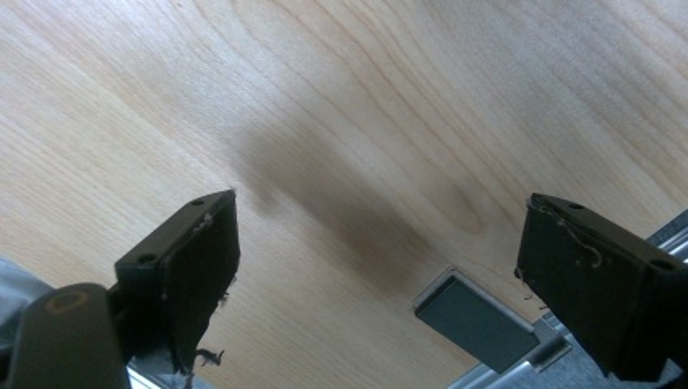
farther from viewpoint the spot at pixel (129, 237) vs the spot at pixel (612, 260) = The spot at pixel (129, 237)
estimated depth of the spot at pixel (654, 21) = 9.6 cm
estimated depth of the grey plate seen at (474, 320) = 12.6 cm
